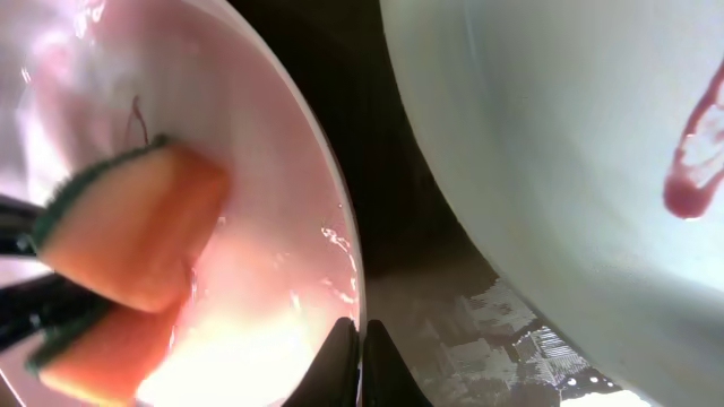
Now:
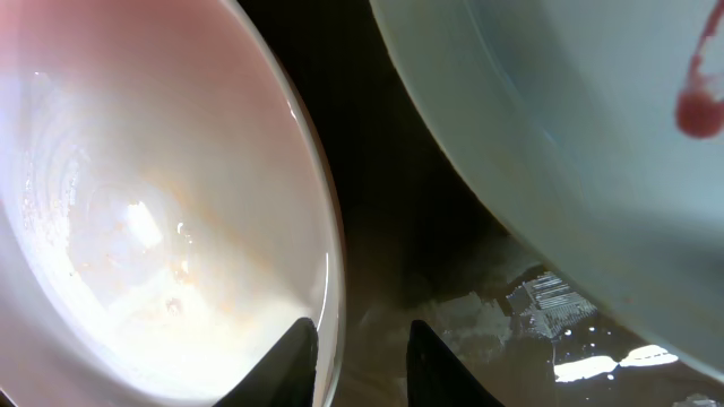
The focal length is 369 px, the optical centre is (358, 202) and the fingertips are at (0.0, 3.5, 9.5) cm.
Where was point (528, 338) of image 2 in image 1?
[534, 384]
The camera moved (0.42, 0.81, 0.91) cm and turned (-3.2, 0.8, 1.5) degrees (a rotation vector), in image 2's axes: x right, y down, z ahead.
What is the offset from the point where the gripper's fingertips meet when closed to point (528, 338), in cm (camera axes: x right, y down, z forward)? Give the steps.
Match in image 1: (534, 384)
Lens distortion: small
With the camera's turn undone = (534, 384) rotated by (3.2, -0.8, -1.5) degrees = (528, 354)
Parallax in y = 354 - 338 = 16 px
Pixels from centre = 354 - 202 = 152 px
Depth = (focal length · move down - pixels from centre · move ahead) / parallax = (369 · 0.81 - 152 · 0.91) / 16 = (298.89 - 138.32) / 16 = 160.57 / 16 = 10.0 cm
Right of the camera = (x - centre x) · depth / focal length = (528 - 358) · 10.0 / 369 = 4.6 cm
Down from the camera = (y - centre y) · depth / focal length = (338 - 202) · 10.0 / 369 = 3.7 cm
Offset = (right, down, depth) - fingertips = (4.6, 3.7, 10.0) - (0.0, 3.5, 9.5) = (4.6, 0.2, 0.5) cm
Would the fingertips close on that exact spot? maybe
